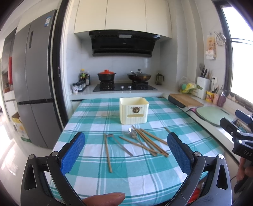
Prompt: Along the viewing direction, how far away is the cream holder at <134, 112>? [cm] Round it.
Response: Roughly 54 centimetres

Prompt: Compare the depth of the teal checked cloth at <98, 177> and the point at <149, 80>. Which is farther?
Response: The point at <149, 80>

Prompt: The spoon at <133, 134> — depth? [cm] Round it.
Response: Roughly 46 centimetres

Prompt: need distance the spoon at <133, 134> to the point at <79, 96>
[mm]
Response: Roughly 729 millimetres

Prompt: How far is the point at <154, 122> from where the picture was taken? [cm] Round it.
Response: Roughly 59 centimetres

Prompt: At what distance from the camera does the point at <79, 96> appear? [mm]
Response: Roughly 922 millimetres

